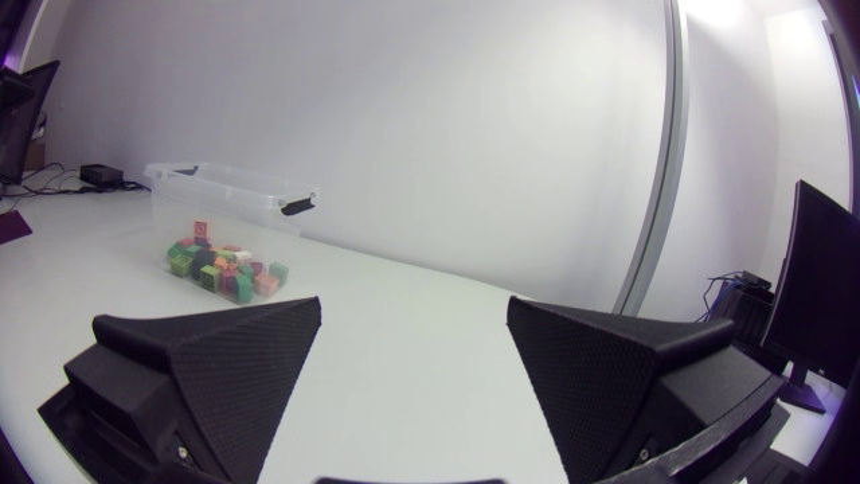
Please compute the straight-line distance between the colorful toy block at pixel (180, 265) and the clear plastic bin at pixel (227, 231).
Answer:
5.6 inches
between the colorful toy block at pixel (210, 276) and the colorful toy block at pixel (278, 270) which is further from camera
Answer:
The colorful toy block at pixel (278, 270)
